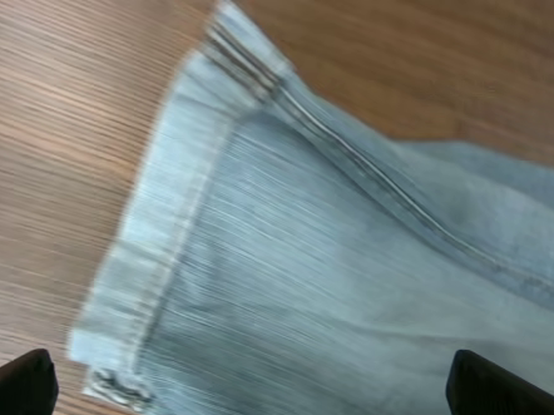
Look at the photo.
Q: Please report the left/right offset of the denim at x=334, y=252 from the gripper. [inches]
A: right: 2 in
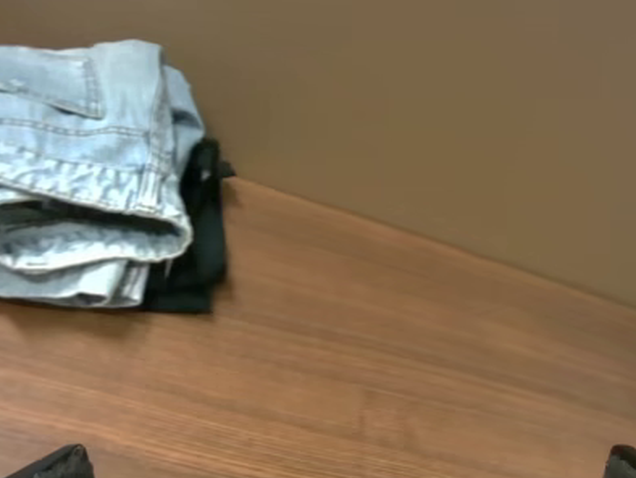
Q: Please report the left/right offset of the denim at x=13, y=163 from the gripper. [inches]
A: left: 8 in
